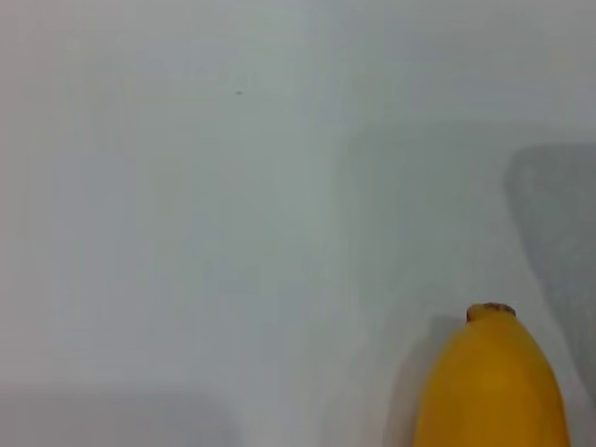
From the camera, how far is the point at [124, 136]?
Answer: 25.8 centimetres
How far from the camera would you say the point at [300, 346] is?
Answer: 23.4 centimetres
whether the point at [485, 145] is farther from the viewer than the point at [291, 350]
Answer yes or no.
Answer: yes
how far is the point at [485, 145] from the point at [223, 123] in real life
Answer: 10.7 centimetres
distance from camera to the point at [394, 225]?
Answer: 27.3 centimetres
